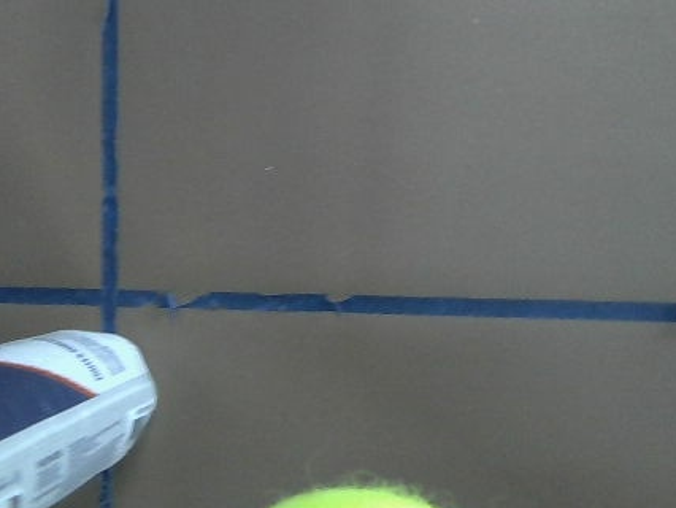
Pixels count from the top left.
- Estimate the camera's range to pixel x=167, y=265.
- 16.2 inches
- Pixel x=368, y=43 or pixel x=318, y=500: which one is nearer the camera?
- pixel x=318, y=500
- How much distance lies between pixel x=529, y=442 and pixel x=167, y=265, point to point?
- 8.5 inches
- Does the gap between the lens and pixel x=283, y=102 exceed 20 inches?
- no
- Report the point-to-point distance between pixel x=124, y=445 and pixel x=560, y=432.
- 8.8 inches
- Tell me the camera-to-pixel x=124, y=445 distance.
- 14.3 inches
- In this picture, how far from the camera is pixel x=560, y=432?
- 15.5 inches
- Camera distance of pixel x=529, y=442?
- 15.6 inches
